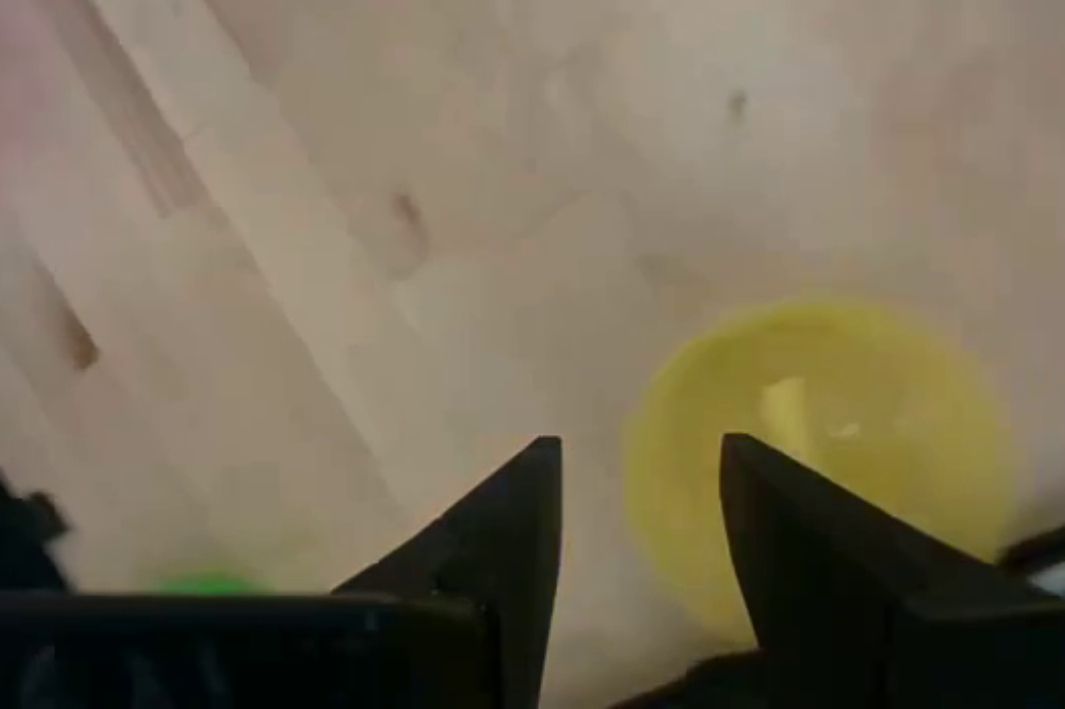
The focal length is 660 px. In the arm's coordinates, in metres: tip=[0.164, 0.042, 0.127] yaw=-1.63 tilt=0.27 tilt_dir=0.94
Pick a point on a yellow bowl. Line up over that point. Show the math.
Yellow bowl: at (823, 375)
Where the gripper would land: (691, 320)
Offset right in the picture ~ 0.048 m
Offset up in the picture ~ -0.018 m
Picture right, in the arm's axes = (cos(yaw), sin(yaw)) = (cos(-1.63), sin(-1.63)) = (-0.059, -0.998)
Picture up, in the arm's axes = (-sin(yaw), cos(yaw)) = (0.998, -0.059)
Move = offset right * picture right + offset up * picture up = 0.048 * (-0.059, -0.998) + (-0.018) * (0.998, -0.059) = (-0.021, -0.047) m
Target = tip + move = (0.164, 0.042) + (-0.021, -0.047) = (0.143, -0.005) m
Length of the move = sqrt((-0.021)**2 + (-0.047)**2) = 0.051 m
Lined up before moving (within 0.02 m)? 0.051 >= 0.02, so no
